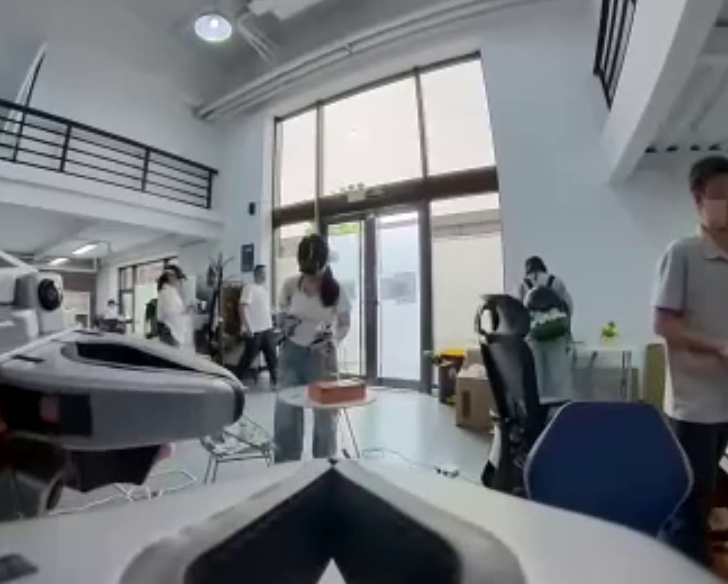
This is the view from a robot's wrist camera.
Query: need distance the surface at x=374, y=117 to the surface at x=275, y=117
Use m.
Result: 1.76
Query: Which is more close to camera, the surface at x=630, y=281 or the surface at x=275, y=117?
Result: surface at x=630, y=281
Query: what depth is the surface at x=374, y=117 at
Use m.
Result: 4.44
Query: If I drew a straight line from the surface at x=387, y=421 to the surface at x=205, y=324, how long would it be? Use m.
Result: 3.15
